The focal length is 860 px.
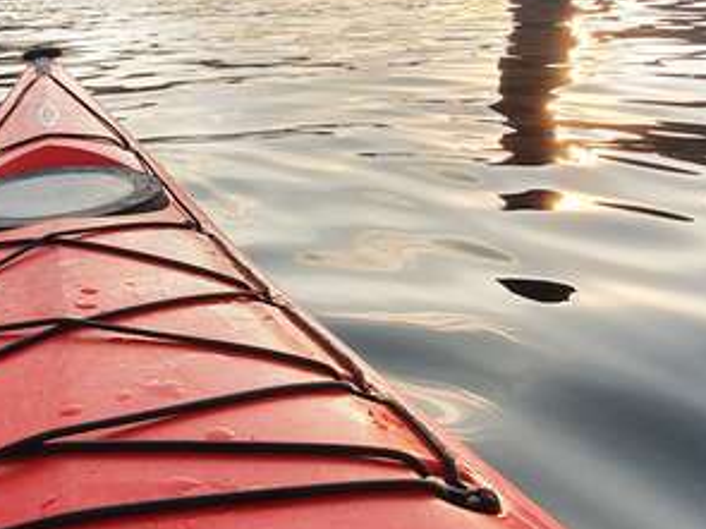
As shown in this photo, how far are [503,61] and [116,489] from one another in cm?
1076

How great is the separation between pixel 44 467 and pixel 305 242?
341 centimetres

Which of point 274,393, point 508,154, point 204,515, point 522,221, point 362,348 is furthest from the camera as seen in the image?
point 508,154

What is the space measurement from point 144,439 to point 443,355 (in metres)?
2.09

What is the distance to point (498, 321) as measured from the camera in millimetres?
3754

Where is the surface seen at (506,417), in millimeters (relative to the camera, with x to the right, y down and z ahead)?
(492, 503, 3056)

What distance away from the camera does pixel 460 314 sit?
3817 millimetres

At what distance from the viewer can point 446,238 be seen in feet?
15.6

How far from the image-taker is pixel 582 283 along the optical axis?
4170 mm

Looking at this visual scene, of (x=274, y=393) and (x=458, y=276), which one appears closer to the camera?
(x=274, y=393)

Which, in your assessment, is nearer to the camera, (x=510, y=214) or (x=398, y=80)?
(x=510, y=214)

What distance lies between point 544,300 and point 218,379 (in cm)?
246

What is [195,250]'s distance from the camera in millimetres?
2710

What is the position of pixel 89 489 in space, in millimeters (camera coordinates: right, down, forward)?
(-402, 346, 1302)

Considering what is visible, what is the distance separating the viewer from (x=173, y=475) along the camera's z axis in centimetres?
138

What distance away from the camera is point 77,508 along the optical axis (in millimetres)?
1246

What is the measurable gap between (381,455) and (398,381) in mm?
1668

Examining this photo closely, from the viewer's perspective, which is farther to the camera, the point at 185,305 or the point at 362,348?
the point at 362,348

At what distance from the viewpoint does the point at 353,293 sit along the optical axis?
4052mm

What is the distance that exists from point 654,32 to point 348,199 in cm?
994

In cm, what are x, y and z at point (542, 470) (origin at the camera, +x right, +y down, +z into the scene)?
(54, 60, 275)

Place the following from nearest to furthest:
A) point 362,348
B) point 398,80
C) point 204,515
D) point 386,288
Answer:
point 204,515
point 362,348
point 386,288
point 398,80

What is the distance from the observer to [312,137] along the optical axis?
718cm
